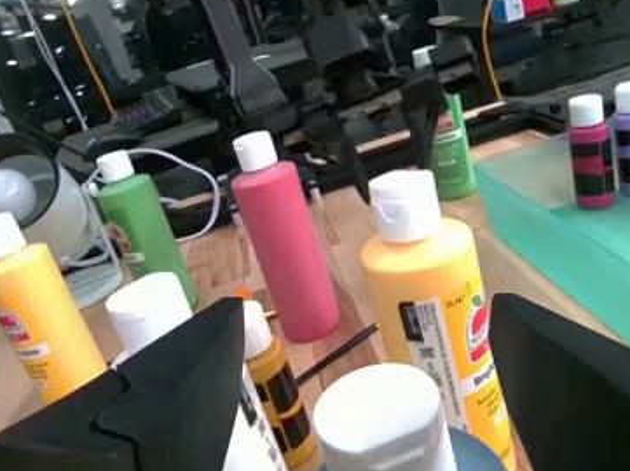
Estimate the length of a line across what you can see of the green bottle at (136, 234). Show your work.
Real size: about 4.6 cm
Opposite edges: (118, 242), (167, 222)
Apparent size = sqrt((167 - 118)^2 + (242 - 222)^2) = 53 px
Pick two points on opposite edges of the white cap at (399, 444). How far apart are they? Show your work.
Real size: about 2.7 cm
Opposite edges: (326, 462), (448, 433)
Apparent size = sqrt((448 - 326)^2 + (462 - 433)^2) = 125 px
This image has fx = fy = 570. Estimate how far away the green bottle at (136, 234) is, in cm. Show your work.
Depth = focal length * real size / apparent size = 570 * 4.6 / 53 = 49.5 cm
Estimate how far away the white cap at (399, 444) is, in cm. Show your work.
Depth = focal length * real size / apparent size = 570 * 2.7 / 125 = 12.3 cm
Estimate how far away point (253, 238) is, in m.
0.417
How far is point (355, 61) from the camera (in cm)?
44.6
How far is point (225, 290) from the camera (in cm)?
56.8
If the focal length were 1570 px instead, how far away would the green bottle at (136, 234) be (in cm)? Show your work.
Depth = focal length * real size / apparent size = 1570 * 4.6 / 53 = 136.3 cm
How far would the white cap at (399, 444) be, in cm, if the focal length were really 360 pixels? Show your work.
Depth = focal length * real size / apparent size = 360 * 2.7 / 125 = 7.8 cm
